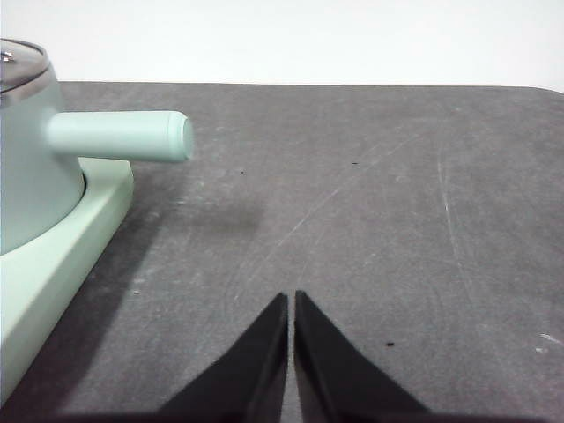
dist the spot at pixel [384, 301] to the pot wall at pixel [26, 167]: 23.6 centimetres
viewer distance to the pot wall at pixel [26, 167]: 22.6 centimetres
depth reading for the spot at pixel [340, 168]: 43.2 centimetres
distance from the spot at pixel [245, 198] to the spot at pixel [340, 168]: 11.6 centimetres
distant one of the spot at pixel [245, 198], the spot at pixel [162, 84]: the spot at pixel [162, 84]
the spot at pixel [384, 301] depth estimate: 27.4 centimetres
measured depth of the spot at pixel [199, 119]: 54.5 centimetres
